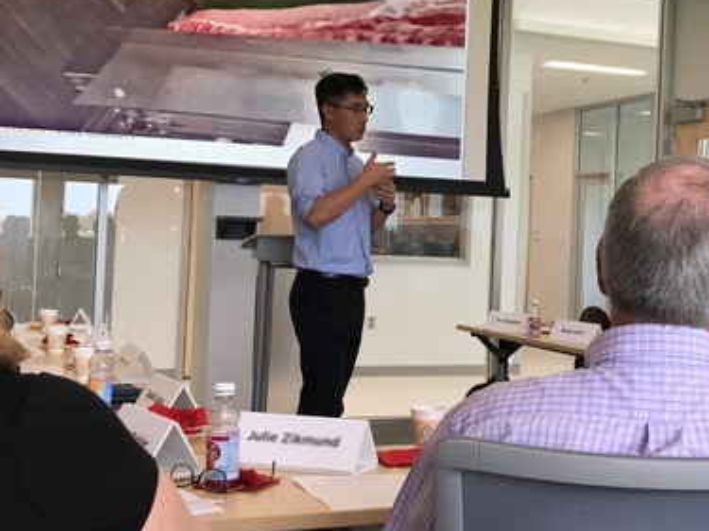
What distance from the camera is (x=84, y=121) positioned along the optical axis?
21.0 ft

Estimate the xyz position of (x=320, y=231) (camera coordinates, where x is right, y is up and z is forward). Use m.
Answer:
(-0.12, 0.12, 4.07)

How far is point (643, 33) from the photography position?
8.24 m

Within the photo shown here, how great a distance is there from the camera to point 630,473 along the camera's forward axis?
3.37ft

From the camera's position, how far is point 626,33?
840cm

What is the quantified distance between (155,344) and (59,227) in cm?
91

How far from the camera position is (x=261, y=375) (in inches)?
223

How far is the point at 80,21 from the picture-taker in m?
6.35

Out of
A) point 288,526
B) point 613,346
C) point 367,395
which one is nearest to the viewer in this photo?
point 613,346

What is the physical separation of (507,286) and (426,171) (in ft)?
3.80

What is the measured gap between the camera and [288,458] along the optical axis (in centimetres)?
213

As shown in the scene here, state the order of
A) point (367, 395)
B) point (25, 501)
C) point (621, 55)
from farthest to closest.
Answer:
point (621, 55) → point (367, 395) → point (25, 501)

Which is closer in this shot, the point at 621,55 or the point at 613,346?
the point at 613,346

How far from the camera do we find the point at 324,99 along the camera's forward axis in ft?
13.5

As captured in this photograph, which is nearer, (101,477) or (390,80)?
(101,477)

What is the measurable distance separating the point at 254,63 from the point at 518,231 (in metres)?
2.21

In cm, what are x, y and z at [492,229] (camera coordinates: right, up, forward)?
(94, 25, 758)

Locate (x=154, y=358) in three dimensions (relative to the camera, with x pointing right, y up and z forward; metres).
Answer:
(-1.21, -0.56, 7.06)

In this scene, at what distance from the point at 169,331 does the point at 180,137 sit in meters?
1.26

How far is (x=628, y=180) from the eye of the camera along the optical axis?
146 centimetres

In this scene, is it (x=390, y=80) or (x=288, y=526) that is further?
(x=390, y=80)

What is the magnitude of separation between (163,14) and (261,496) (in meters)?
5.01

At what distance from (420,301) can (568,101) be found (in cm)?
367
